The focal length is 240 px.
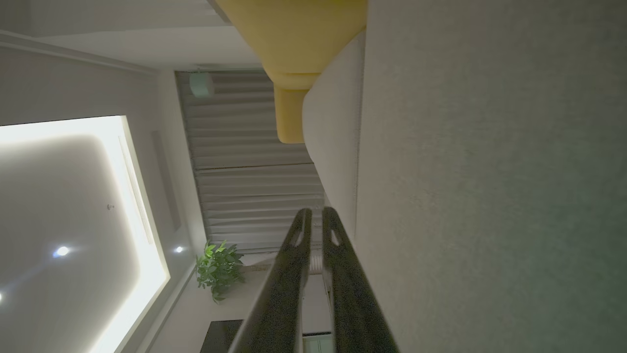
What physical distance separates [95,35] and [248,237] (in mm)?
3253

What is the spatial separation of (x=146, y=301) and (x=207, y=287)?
0.886 meters

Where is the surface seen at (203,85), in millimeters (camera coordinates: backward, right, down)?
(-3081, -1429, -1428)

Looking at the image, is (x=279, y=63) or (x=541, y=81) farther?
(x=279, y=63)

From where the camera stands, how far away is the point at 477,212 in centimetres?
14.1

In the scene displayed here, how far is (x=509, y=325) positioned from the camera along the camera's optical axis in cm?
12.3

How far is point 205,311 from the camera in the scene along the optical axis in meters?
3.124

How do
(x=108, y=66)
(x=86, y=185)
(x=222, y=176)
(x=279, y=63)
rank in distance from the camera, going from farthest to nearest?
(x=222, y=176), (x=108, y=66), (x=86, y=185), (x=279, y=63)

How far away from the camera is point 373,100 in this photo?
0.997ft

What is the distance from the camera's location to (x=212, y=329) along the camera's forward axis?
2819 mm

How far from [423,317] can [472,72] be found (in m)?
0.183

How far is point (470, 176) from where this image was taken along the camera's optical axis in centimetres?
14.4

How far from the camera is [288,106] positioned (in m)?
2.733

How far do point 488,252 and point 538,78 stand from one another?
90 millimetres

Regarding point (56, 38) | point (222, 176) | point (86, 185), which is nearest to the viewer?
point (56, 38)

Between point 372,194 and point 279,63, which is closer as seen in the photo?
point 372,194

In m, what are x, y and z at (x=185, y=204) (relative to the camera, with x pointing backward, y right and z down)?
(-3.808, -2.037, 0.138)

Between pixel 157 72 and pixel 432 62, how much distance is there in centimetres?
397.9

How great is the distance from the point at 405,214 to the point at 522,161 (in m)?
0.116

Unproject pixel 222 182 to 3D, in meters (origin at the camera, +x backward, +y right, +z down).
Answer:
(-3.866, -1.472, -0.222)

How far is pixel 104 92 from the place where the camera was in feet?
7.743

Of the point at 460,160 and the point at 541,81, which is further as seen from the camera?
the point at 460,160

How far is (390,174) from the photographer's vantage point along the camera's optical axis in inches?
9.95
